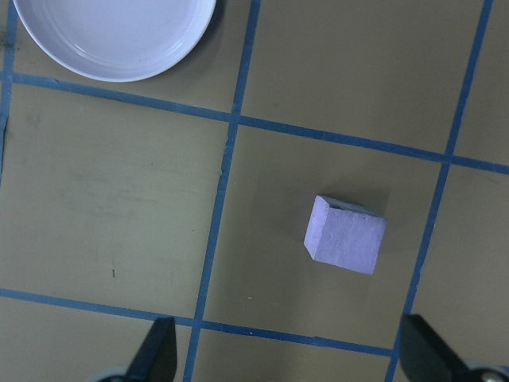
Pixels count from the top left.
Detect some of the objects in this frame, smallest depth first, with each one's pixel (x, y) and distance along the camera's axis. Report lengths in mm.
- purple cube: [349, 236], 356 mm
- white plate: [113, 40], 374 mm

